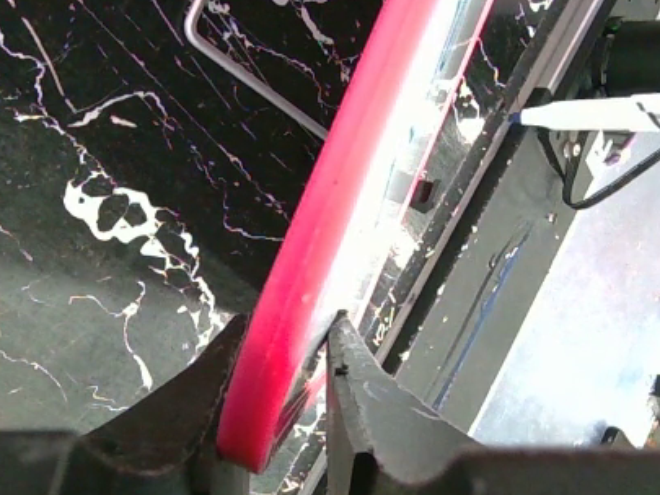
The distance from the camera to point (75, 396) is 25.3 cm.
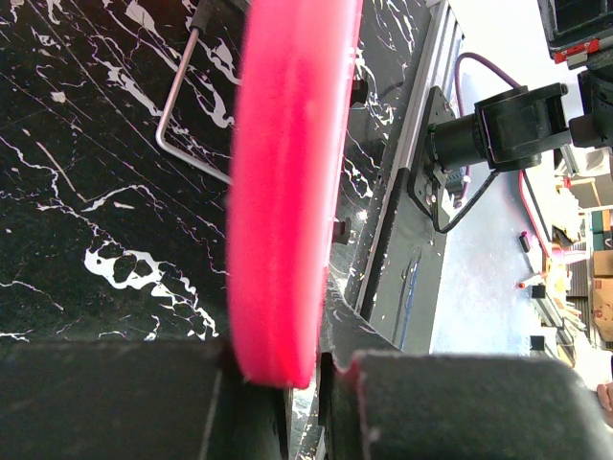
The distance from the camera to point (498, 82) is 78.6 cm.
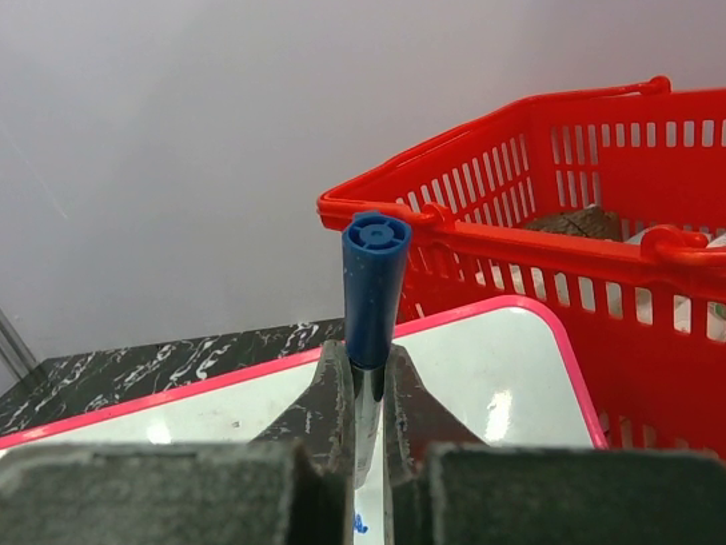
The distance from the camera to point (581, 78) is 55.9 cm.
